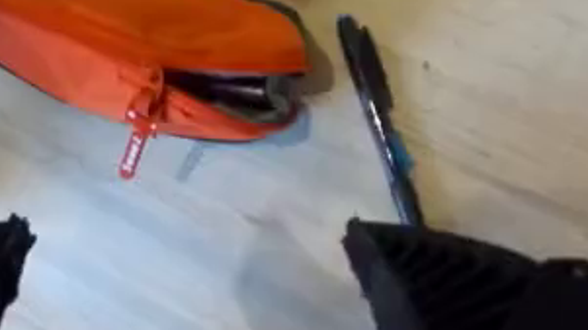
The z-distance from the camera to the black pen at (378, 120) is 404 mm.
The distance from the camera to the surface at (290, 114) is 385 mm.
From the lens, the surface at (454, 219) is about 401 mm away.
The distance from the bag at (114, 32) to the surface at (454, 219) is 205 mm.
